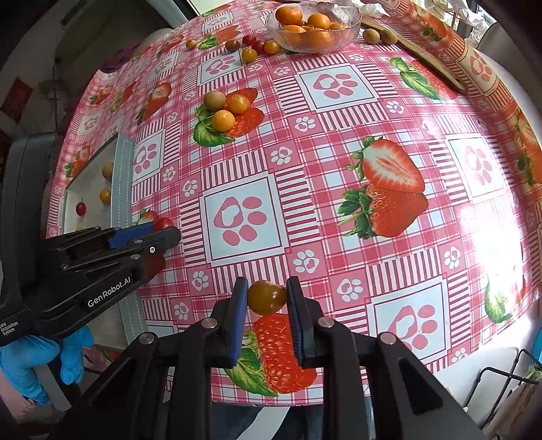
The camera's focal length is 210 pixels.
Between the brownish tomato @ <266, 297> and the table @ <338, 162>, the one lying at greater depth is the table.
Measured point to point, the table @ <338, 162> and the brownish tomato @ <266, 297> are 4.9 in apart.
Of point <243, 303> and point <154, 249>, the lower depth value goes to point <243, 303>.
